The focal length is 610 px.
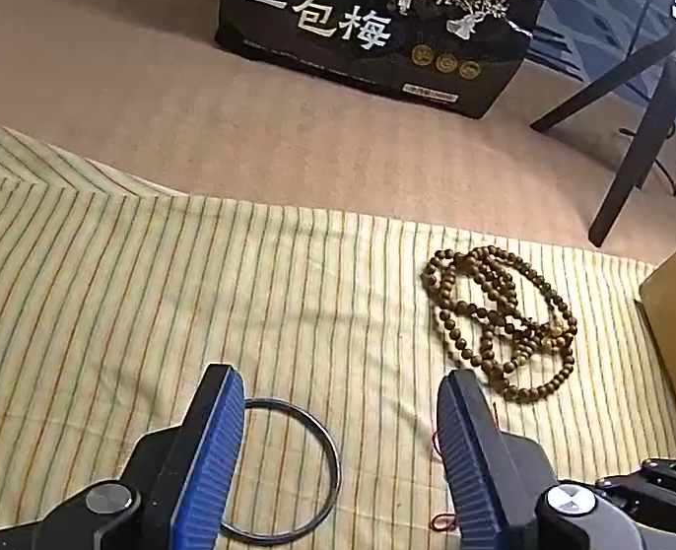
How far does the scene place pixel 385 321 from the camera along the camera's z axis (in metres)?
0.336

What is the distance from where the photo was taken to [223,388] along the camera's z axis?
0.112 m

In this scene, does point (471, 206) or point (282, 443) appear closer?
point (282, 443)

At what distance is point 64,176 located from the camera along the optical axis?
0.322 m

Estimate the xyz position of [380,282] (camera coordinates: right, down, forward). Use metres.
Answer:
(0.025, 0.004, 0.351)

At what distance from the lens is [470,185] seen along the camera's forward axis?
43.7 centimetres

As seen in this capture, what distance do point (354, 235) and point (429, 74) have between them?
0.172 meters

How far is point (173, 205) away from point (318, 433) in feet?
0.493

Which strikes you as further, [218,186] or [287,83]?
[287,83]

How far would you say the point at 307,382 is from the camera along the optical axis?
30.0 cm

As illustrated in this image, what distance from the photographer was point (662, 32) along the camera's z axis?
912 millimetres

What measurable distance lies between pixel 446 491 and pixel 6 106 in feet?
1.139

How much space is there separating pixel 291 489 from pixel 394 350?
0.099 metres

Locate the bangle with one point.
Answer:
[283, 476]

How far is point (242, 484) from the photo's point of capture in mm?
260

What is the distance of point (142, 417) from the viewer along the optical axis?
262 millimetres

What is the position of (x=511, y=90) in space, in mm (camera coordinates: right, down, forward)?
(167, -175, 546)

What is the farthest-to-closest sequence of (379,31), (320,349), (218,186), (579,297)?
(379,31)
(579,297)
(218,186)
(320,349)
